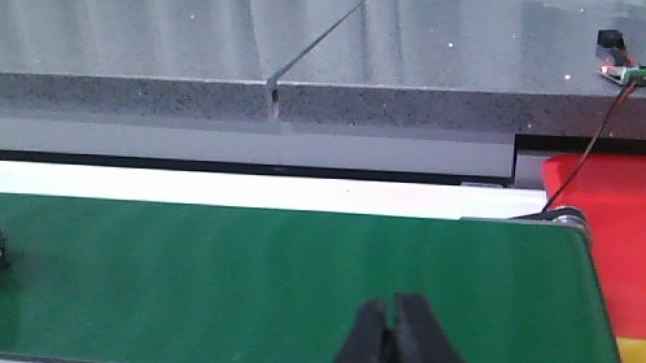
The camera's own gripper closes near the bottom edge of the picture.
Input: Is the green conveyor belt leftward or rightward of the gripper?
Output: left
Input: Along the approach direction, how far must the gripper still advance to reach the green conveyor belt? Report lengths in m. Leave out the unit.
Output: 0.193
